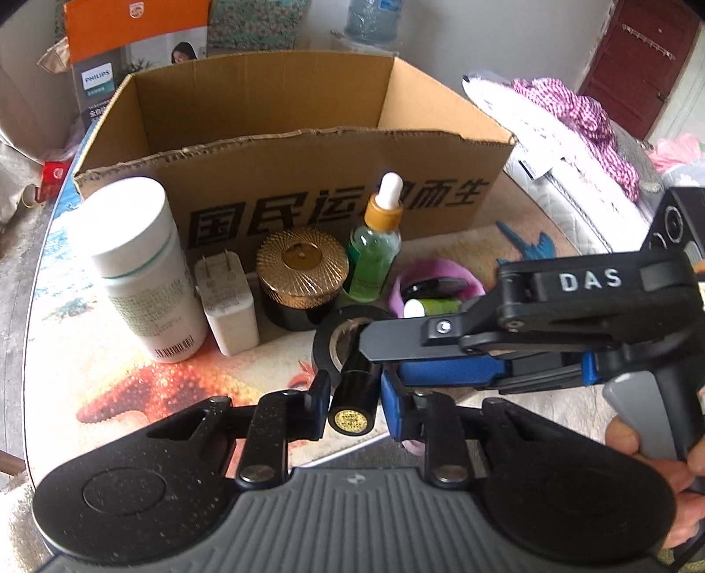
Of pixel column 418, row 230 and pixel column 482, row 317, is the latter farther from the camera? No.
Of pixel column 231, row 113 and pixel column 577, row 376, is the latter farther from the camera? No.
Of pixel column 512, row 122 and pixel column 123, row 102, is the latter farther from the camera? No.
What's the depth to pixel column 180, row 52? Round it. It's roughly 0.67 m from the lens.
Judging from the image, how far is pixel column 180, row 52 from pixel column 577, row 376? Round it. It comes to 1.14 m.
